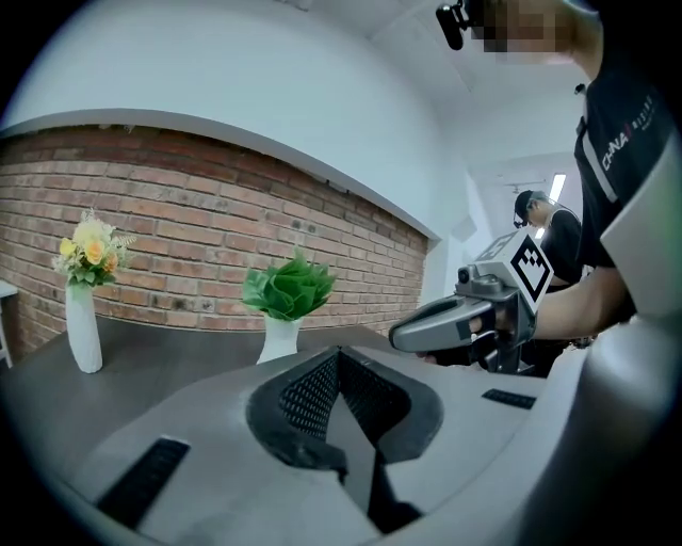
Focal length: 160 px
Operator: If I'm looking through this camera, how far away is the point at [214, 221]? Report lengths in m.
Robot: 0.47 meters.
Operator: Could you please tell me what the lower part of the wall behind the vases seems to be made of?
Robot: Reddish-brown brick.
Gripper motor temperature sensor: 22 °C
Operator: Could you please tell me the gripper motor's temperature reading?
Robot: 22 °C.
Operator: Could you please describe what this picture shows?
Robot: A wide-angle view from a gripper shows two vases of plants on a dark table by a wall, with a person holding another gripper device on the right and someone else in the background.
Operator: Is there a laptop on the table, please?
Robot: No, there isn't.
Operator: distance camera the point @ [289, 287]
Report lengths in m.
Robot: 0.20 meters.
